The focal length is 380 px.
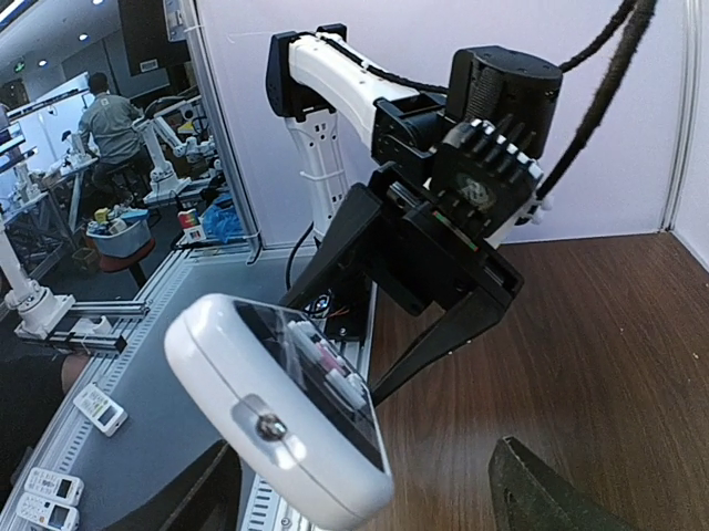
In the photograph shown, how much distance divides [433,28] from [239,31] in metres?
0.361

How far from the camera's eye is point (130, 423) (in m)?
0.495

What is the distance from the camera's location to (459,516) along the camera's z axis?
33.8cm

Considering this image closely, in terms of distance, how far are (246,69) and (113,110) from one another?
3186 millimetres

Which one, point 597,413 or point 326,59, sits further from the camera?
point 597,413

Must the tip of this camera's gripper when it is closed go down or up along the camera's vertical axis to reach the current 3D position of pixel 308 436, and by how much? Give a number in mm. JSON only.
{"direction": "up", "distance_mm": 27}

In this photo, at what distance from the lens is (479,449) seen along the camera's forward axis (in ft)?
1.319

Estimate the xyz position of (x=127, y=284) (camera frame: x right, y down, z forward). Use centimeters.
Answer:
(-165.5, 15.3, 233.4)

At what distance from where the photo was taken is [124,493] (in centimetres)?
38.8

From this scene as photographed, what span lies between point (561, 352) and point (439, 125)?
41.4cm

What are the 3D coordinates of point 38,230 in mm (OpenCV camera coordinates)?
(-3193, -326, 2771)

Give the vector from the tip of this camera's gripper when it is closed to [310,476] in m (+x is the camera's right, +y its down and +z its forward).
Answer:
(-0.010, -0.020, -0.038)

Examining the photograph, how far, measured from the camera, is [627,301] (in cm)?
54.3

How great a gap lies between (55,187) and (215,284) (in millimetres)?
3219

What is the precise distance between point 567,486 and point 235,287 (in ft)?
2.530

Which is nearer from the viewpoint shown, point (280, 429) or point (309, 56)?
point (280, 429)

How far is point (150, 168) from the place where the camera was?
3.264 metres

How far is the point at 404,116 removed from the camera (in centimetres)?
27.2

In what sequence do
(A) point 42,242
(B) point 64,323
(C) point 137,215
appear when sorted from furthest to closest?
1. (A) point 42,242
2. (C) point 137,215
3. (B) point 64,323

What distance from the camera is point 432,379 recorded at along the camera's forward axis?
1.652ft

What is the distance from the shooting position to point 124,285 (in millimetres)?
2327

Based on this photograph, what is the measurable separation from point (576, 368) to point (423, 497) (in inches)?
11.07

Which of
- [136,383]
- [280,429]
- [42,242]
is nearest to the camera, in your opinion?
[280,429]

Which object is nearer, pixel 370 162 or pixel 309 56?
pixel 309 56

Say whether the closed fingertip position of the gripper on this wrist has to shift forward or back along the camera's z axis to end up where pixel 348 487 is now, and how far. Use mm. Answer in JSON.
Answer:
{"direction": "back", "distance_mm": 37}

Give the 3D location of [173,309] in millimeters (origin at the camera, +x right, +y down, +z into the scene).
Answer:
(-402, 98, 739)

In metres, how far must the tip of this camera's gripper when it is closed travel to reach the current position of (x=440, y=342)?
0.087
